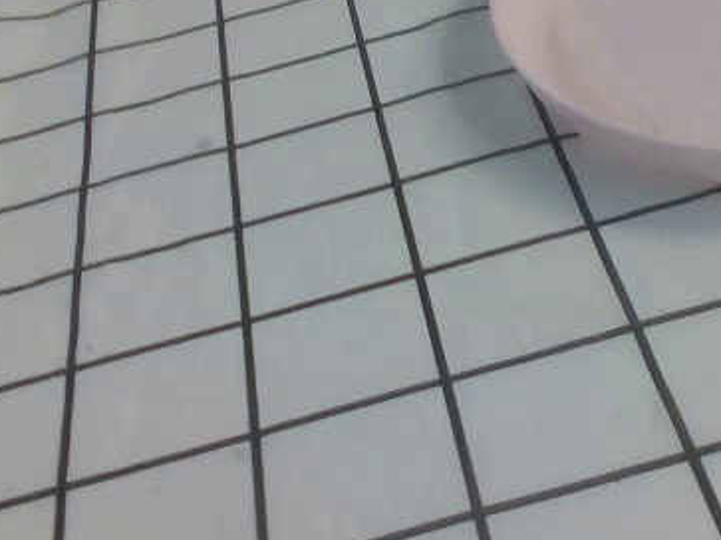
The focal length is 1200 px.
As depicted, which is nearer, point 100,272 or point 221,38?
point 100,272

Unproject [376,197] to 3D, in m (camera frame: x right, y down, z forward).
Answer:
(0.004, -0.020, 0.337)

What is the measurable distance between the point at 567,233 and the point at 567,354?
0.133 ft

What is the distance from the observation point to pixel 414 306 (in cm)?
30.3

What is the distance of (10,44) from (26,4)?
2.6 centimetres

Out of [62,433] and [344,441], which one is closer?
[344,441]

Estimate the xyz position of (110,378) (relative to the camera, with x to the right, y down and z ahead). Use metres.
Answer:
(-0.064, 0.028, 0.314)

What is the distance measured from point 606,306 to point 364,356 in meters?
0.060

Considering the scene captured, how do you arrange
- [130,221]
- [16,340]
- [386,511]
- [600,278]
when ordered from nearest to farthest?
[386,511] < [600,278] < [16,340] < [130,221]

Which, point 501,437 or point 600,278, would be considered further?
point 600,278

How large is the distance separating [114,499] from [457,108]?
0.494 feet

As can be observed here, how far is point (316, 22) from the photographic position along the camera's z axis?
1.340 feet

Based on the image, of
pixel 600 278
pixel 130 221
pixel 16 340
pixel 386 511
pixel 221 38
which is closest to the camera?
pixel 386 511

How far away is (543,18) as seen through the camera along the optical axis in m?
0.368

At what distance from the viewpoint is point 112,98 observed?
0.407 meters

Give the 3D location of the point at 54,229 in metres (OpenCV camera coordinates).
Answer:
(-0.090, -0.012, 0.363)

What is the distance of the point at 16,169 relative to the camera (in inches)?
15.34

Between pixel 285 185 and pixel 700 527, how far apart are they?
0.530 feet

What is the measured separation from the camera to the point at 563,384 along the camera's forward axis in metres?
0.274

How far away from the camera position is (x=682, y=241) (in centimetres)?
29.5

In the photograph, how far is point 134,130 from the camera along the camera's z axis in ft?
1.280

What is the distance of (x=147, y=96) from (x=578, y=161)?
154mm

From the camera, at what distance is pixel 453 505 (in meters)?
0.259
